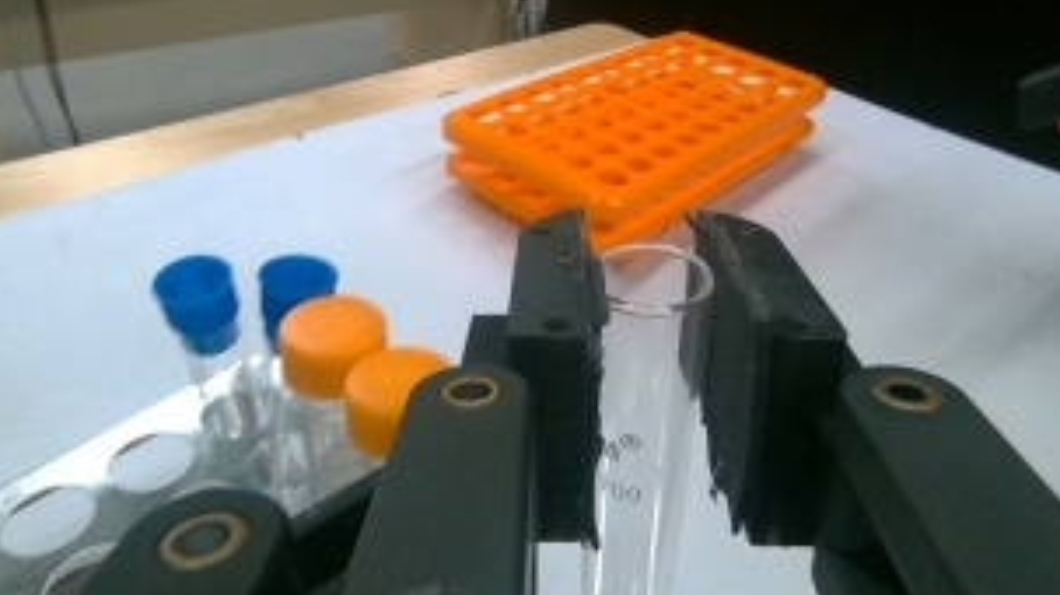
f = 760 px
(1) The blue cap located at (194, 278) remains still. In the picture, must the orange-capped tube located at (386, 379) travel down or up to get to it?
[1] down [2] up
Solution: 2
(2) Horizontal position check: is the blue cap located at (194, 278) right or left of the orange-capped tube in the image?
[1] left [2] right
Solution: 1
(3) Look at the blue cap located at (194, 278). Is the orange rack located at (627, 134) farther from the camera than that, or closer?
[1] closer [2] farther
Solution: 2
